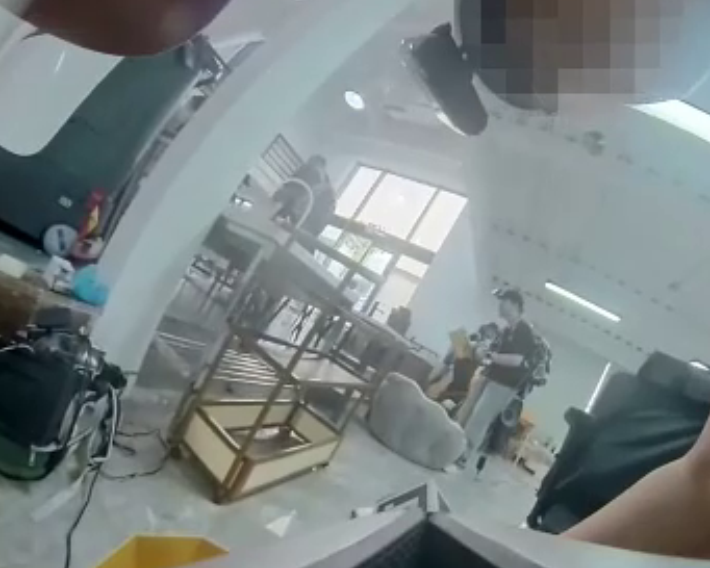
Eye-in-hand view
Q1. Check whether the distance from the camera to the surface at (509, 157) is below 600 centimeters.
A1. Yes.

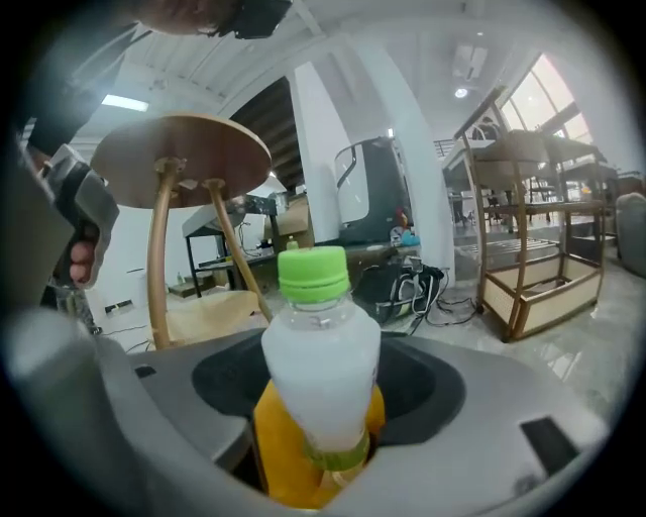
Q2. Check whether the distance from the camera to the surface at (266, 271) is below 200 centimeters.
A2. Yes.

